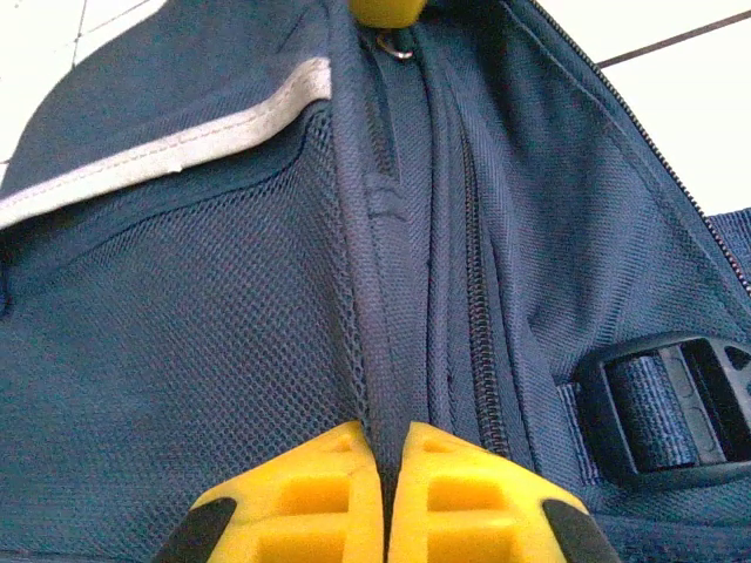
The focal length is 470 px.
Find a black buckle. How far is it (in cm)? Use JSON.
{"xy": [705, 406], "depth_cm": 11.6}
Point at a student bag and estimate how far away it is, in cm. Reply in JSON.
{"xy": [211, 352], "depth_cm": 12.0}
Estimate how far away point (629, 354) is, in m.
0.125
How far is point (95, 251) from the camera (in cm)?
14.9
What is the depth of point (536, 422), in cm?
12.9
